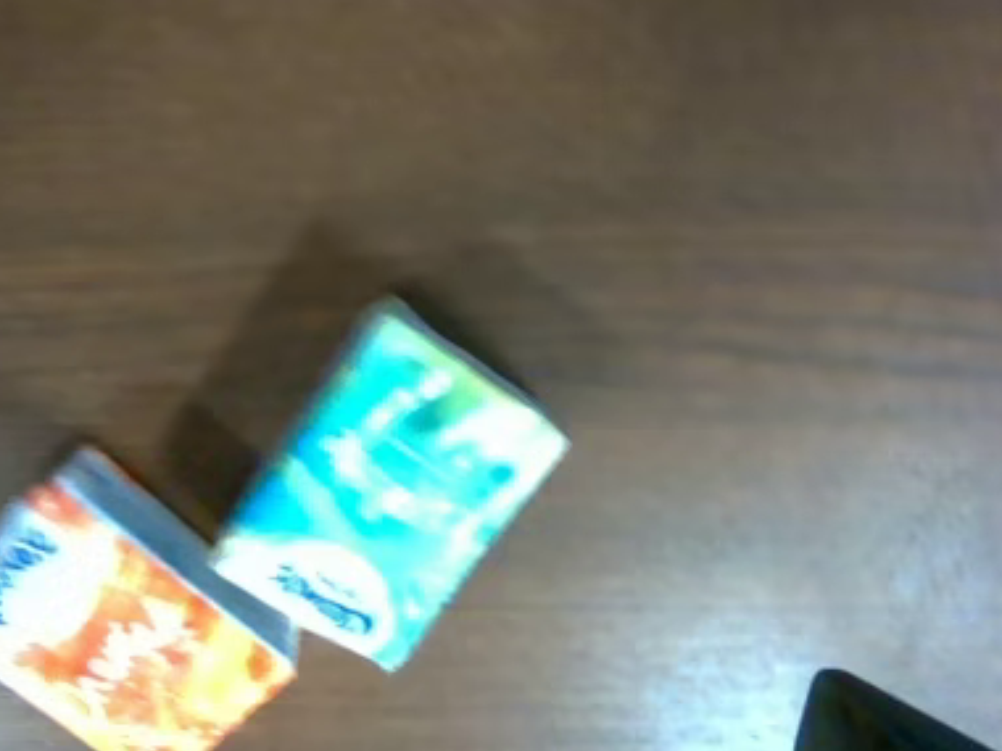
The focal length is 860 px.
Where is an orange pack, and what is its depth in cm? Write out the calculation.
Pixel: (93, 612)
Opposite edges: (50, 713), (197, 537)
Size in the image = √((197 − 50)² + (713 − 537)²) = 229 px
Physical size ≈ 5.5 cm
Distance from the camera = focal length × physical size / size in the image = 860 × 5.5 / 229 = 20.7 cm
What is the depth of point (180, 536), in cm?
21.3
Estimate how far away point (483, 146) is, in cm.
20.2
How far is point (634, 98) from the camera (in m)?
0.201
